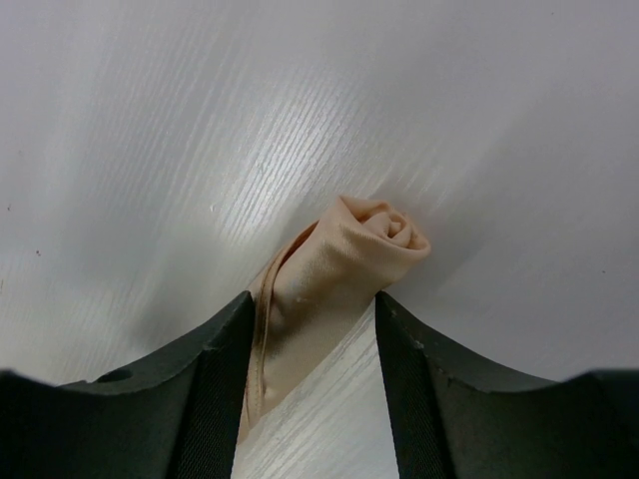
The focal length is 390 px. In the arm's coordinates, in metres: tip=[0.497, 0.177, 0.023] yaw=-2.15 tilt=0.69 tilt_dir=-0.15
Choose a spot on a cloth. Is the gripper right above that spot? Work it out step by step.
Cloth: at (322, 279)
Spot straight below the gripper: (312, 294)
Offset right in the picture ≈ 0.007 m
Offset up in the picture ≈ 0.011 m
Picture right, in the arm's axes = (cos(yaw), sin(yaw)) = (cos(-2.15), sin(-2.15)) = (-0.547, -0.837)
Picture up, in the arm's axes = (-sin(yaw), cos(yaw)) = (0.837, -0.547)
Move = offset right × picture right + offset up × picture up = 0.007 × (-0.547, -0.837) + 0.011 × (0.837, -0.547) = (0.005, -0.012) m
Goal = tip + move = (0.497, 0.177) + (0.005, -0.012) = (0.502, 0.165) m
Distance to move = √(0.005² + (-0.012)²) = 0.013 m
Lined up (within 0.02 m)? 0.013 < 0.02, so yes
